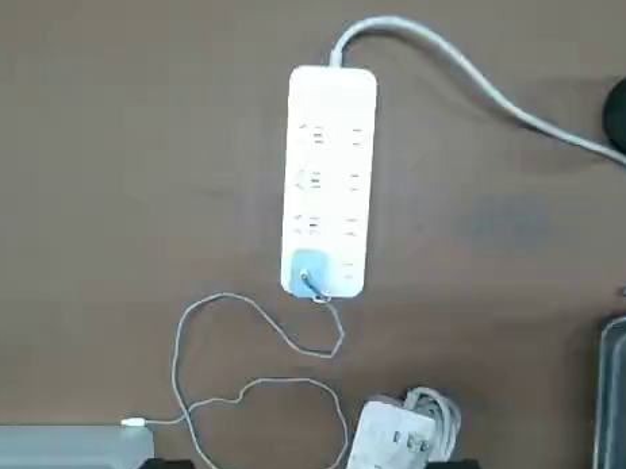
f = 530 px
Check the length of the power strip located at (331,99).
20.9 centimeters

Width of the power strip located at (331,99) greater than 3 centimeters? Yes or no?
yes

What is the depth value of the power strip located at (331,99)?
48.3 centimeters

